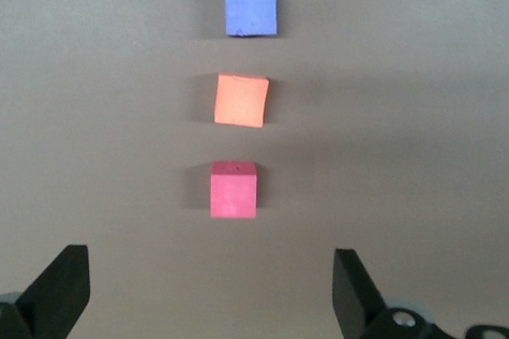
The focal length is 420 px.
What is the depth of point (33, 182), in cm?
59.2
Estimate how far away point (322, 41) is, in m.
0.571
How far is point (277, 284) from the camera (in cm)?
63.1
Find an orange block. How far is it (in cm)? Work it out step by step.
Location: (240, 97)
Edges: (238, 124), (243, 75)
Size in pixels = √((243 − 238)² + (124 − 75)²) = 49 px
Actual size ≈ 6.3 cm
Distance from the camera = focal length × actual size / size in pixels = 420 × 6.3 / 49 = 54.0 cm
